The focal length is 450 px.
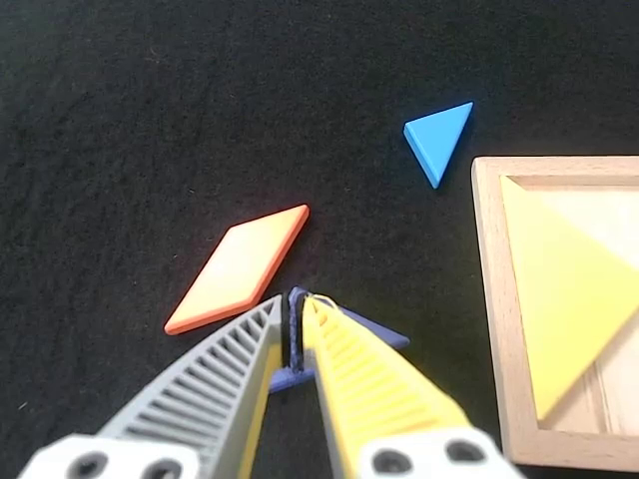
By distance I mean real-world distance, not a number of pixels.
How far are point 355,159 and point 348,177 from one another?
0.41 inches

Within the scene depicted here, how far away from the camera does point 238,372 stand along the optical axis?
4.08 inches

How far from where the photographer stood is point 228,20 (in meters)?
0.260

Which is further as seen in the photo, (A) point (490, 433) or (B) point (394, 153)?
(B) point (394, 153)

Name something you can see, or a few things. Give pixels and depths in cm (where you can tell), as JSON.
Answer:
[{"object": "yellow triangle", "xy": [559, 300], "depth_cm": 16.8}, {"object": "orange parallelogram", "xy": [240, 264], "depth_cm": 18.6}, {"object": "light blue triangle", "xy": [437, 139], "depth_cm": 20.4}, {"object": "tray wall", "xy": [491, 300], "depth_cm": 17.0}, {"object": "dark blue triangle", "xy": [385, 336]}]

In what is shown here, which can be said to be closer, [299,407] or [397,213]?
[299,407]

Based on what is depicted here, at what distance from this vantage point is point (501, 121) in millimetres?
211

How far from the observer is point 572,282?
171 millimetres

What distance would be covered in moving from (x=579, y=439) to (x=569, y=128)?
13.2 cm

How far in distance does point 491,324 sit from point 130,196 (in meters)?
0.166

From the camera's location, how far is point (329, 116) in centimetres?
22.2

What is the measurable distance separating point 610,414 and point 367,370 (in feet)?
0.344

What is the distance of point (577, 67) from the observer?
0.219m

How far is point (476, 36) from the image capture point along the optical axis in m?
0.235

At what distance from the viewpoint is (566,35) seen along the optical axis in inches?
9.04

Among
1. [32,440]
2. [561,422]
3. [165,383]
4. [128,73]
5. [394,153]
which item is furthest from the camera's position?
[128,73]

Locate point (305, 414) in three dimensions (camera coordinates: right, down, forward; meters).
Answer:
(-0.001, 0.065, 0.164)

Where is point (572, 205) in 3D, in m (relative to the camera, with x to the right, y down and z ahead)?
(0.108, -0.012, 0.186)
